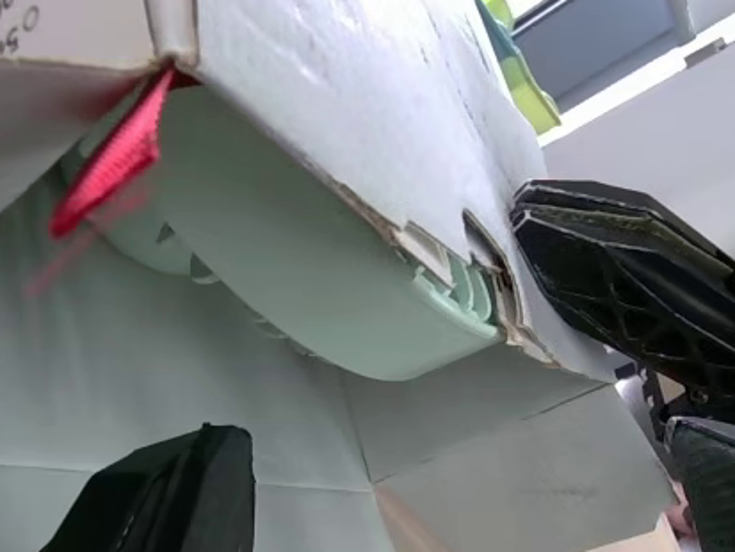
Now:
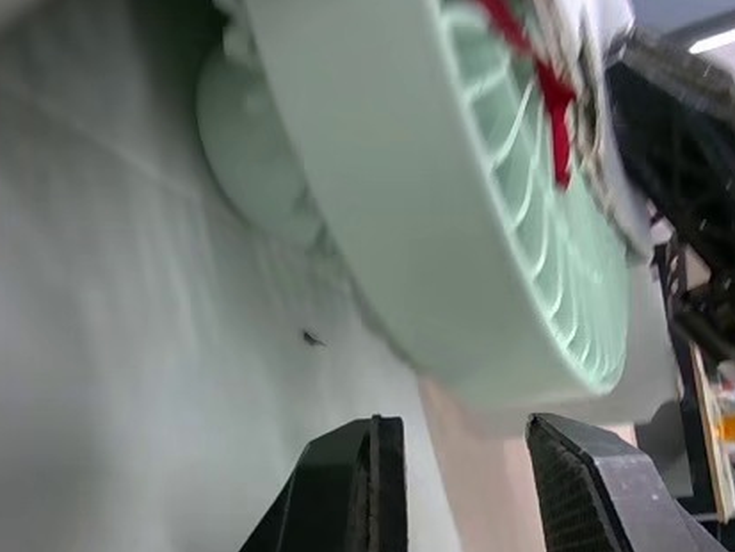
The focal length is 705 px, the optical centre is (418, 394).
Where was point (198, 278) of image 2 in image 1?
out of view
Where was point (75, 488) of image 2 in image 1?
out of view
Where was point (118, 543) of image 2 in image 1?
out of view
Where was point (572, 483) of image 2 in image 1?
on the gripper
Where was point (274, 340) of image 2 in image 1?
out of view
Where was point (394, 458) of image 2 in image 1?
on the gripper
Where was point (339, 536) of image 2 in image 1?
on the gripper
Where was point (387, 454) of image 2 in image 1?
on the gripper
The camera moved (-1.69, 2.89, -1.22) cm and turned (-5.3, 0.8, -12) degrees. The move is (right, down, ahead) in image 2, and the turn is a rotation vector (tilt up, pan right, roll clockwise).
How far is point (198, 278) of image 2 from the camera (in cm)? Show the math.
Match in image 1: out of view, so can't triangulate
Depth by eye ≈ 13.7 cm
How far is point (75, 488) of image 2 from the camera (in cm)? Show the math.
Match in image 1: out of view, so can't triangulate
Depth by eye ≈ 10.3 cm
